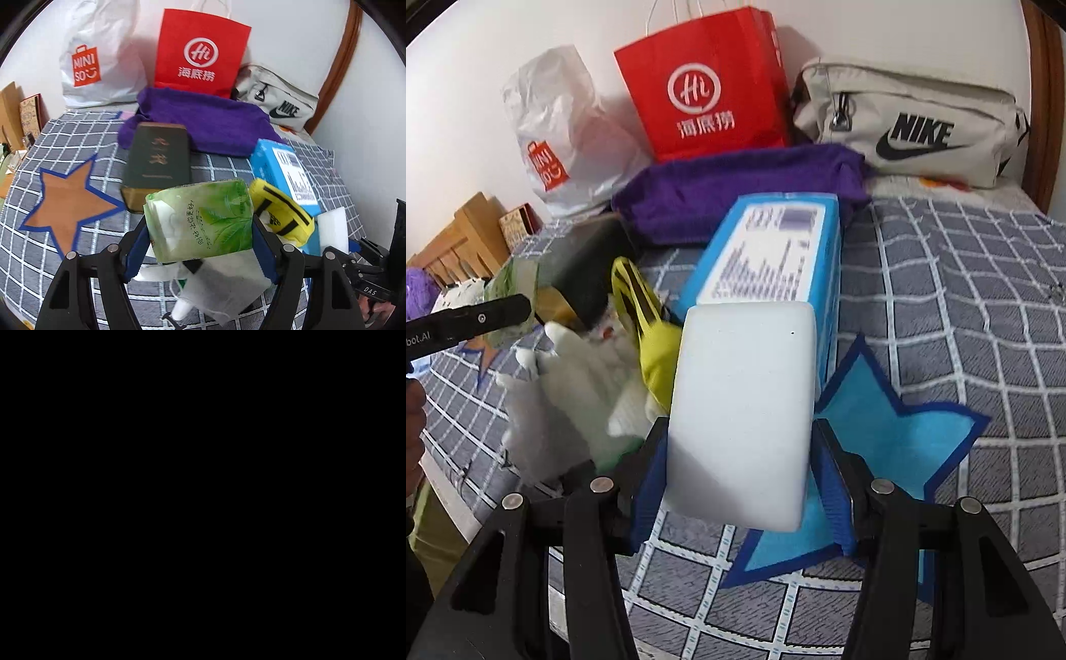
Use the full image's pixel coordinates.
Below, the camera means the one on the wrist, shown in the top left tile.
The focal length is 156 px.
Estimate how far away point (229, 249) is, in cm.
9.3
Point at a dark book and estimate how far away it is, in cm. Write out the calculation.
Location: (158, 162)
Opposite edges: (124, 166), (191, 171)
Size in pixels = √((191 − 124)² + (171 − 166)²) = 67 px
Real size ≈ 7.6 cm
Distance from the camera = focal length × real size / size in pixels = 156 × 7.6 / 67 = 17.7 cm
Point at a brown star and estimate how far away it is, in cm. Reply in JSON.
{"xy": [68, 200], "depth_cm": 16.6}
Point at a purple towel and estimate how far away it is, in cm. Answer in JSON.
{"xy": [203, 120], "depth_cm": 36.1}
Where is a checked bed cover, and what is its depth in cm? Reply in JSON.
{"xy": [76, 137], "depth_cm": 24.2}
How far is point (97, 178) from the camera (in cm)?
20.1
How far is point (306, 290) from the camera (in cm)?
15.5
